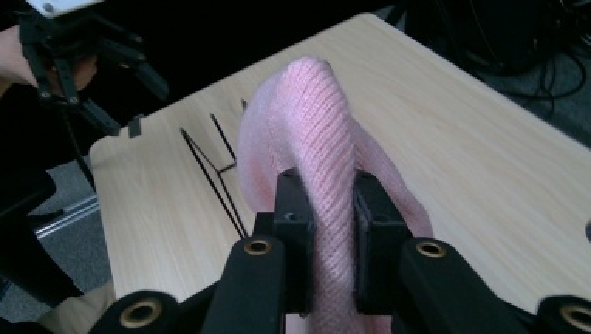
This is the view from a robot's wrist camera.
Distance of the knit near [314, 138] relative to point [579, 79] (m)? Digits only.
1.756
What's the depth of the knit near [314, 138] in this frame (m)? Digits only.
0.090
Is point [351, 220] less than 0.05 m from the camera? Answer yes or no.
no
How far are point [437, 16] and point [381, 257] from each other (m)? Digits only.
1.592
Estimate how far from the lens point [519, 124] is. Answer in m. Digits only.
0.466
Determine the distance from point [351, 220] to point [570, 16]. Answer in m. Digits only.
1.793
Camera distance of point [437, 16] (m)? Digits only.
1.411
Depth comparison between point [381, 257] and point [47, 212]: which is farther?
point [47, 212]
